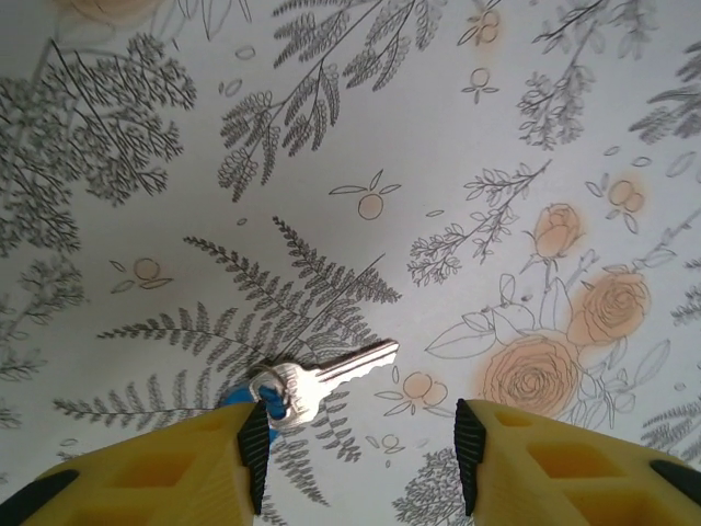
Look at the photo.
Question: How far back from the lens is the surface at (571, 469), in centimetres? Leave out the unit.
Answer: 7.0

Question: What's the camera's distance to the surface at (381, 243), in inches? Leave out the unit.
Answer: 5.5

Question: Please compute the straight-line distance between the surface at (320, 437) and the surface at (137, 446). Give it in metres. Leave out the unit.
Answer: 0.094

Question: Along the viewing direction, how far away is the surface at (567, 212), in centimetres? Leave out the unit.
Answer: 14.5

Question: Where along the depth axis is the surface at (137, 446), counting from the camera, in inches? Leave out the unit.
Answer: 2.8

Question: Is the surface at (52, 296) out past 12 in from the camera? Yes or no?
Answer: no

